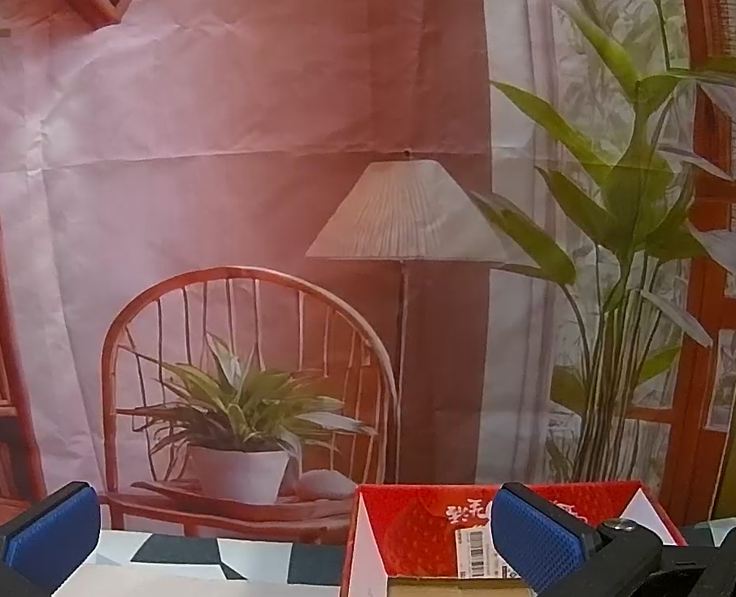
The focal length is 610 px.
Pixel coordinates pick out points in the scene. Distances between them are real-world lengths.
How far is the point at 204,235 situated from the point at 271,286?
0.10m

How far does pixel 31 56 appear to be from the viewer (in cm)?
65.6

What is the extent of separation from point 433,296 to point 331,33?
33.1cm

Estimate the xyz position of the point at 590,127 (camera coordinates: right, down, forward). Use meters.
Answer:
(0.269, -0.205, 0.673)

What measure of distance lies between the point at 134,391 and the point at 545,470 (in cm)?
56.1

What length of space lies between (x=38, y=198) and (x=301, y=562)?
561 millimetres

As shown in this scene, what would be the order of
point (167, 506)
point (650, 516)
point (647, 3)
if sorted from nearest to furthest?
point (650, 516) → point (647, 3) → point (167, 506)

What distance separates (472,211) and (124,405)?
0.51 meters

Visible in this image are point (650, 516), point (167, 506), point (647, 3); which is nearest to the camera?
point (650, 516)

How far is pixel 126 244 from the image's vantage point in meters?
0.71

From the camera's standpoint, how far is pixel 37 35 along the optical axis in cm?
64.9

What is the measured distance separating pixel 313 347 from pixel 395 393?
11.8cm

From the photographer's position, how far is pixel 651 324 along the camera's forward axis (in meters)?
0.72

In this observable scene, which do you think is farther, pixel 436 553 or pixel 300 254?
pixel 300 254

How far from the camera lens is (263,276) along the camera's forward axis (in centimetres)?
72.0

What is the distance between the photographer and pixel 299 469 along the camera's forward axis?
0.78 m

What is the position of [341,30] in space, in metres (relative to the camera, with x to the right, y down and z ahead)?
(-0.024, -0.311, 0.655)

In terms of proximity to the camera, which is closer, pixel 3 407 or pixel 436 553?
pixel 436 553

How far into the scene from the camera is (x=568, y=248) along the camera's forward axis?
706 mm

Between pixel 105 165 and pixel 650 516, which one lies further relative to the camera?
pixel 105 165

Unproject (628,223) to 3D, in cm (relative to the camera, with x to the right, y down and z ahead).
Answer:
(32.2, -9.5, 69.7)

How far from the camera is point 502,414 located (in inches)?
29.73

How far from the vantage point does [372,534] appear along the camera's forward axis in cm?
56.4
